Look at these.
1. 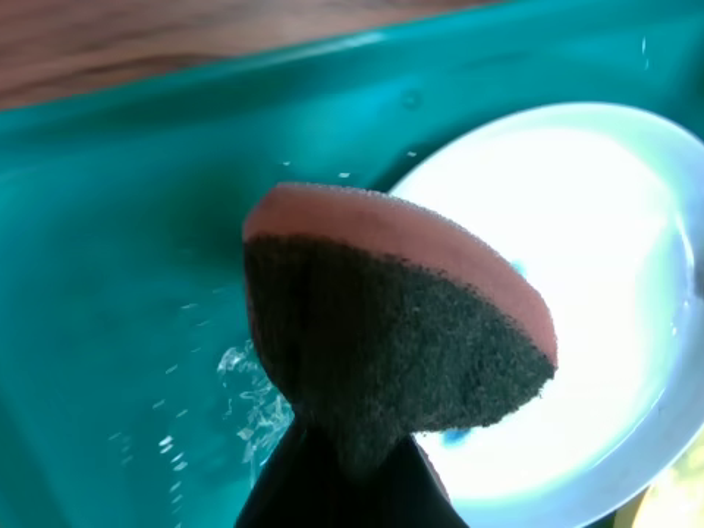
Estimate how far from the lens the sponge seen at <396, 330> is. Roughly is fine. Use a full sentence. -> The distance from the camera to the sponge seen at <396, 330> comes out to 3 inches.
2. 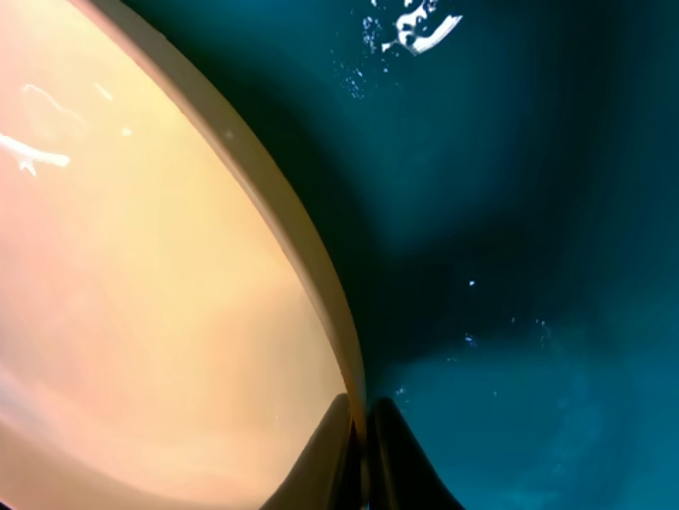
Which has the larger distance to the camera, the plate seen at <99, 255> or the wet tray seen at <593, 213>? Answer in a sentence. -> Of the plate seen at <99, 255> and the wet tray seen at <593, 213>, the one sitting further away is the plate.
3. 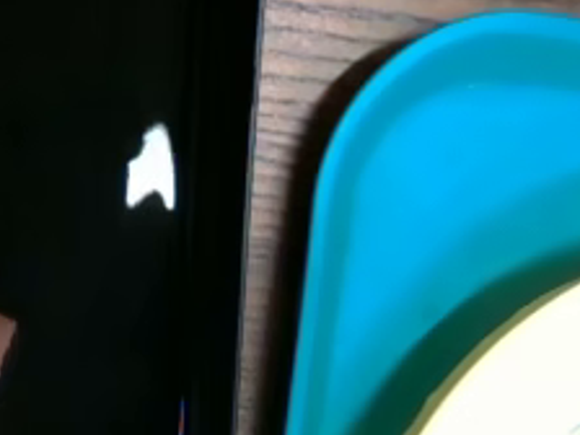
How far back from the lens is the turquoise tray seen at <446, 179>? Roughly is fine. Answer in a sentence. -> In camera coordinates, the turquoise tray seen at <446, 179> has a depth of 9 inches.
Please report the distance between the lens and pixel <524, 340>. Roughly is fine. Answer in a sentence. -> From where the picture was taken, pixel <524, 340> is about 9 inches away.
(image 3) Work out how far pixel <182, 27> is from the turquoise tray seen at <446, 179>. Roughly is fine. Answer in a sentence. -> Taking depth into account, pixel <182, 27> and the turquoise tray seen at <446, 179> are 3 inches apart.
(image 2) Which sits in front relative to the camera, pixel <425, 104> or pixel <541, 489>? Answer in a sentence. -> In the comparison between pixel <425, 104> and pixel <541, 489>, the closer to the camera is pixel <425, 104>.
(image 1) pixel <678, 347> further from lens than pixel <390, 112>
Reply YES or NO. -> YES
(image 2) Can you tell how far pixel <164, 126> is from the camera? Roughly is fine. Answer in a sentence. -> Seen from the camera, pixel <164, 126> lies at a depth of 3 inches.
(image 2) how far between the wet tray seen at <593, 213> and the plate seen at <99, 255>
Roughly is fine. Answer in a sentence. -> distance from the wet tray seen at <593, 213> to the plate seen at <99, 255> is roughly 4 inches
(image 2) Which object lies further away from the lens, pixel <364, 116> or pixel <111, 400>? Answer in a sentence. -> Between pixel <364, 116> and pixel <111, 400>, the greater distance from the camera belongs to pixel <111, 400>.
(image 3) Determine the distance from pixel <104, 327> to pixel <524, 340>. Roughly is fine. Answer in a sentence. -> In the real scene, pixel <104, 327> and pixel <524, 340> are separated by 4 inches, point to point.
